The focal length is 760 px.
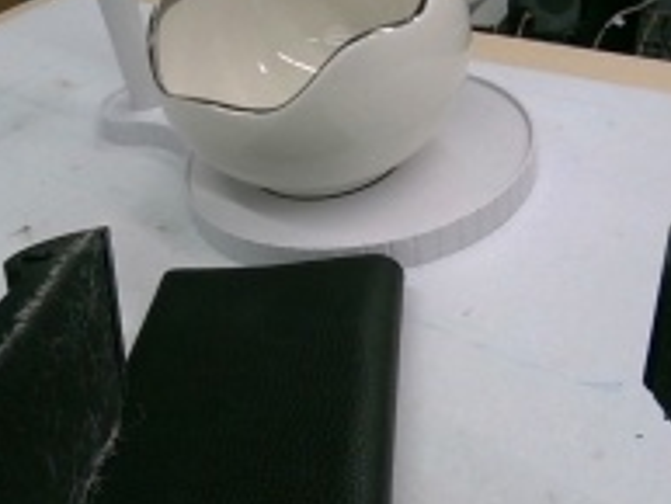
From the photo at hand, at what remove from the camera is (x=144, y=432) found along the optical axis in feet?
0.757

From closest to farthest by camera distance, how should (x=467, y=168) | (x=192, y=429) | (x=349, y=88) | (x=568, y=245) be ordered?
(x=192, y=429)
(x=349, y=88)
(x=568, y=245)
(x=467, y=168)

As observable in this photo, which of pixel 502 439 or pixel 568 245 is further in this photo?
pixel 568 245

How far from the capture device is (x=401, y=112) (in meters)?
0.294

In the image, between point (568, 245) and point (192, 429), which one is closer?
point (192, 429)

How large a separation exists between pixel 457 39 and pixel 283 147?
8.0 centimetres

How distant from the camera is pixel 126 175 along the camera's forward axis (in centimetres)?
40.3

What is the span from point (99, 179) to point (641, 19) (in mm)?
1505

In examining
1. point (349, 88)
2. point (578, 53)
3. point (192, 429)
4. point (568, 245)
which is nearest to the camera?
point (192, 429)

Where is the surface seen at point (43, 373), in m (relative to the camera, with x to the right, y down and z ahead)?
(-0.031, 0.013, 0.080)

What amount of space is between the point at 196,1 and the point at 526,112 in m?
0.161

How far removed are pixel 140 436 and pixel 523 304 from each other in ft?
0.475

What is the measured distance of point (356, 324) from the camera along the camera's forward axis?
0.839ft

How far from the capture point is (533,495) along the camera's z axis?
215 mm

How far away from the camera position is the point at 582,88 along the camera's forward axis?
406 mm

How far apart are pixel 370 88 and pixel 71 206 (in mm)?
184

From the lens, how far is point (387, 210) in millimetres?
319

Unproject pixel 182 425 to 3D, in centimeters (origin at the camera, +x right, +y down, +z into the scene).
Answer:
(-4.7, 5.4, 23.1)

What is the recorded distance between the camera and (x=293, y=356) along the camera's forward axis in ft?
0.814

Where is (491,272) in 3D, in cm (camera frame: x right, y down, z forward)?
(6.1, 0.9, 29.7)

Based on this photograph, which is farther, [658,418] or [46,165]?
[46,165]

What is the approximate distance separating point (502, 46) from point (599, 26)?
47.68 inches

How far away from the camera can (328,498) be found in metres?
0.201
